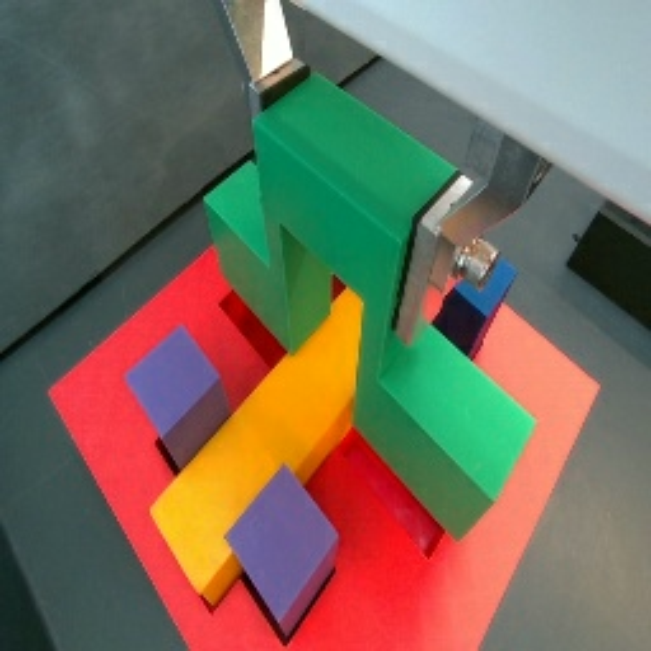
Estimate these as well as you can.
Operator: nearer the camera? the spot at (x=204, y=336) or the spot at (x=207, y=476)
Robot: the spot at (x=207, y=476)
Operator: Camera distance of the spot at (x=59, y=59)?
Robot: 0.297 m
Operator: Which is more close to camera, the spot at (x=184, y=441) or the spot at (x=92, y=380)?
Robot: the spot at (x=184, y=441)
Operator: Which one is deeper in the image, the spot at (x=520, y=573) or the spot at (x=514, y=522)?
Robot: the spot at (x=520, y=573)
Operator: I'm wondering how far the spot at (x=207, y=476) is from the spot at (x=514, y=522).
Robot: 0.153 m
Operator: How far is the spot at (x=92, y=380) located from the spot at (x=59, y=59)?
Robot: 0.198 m
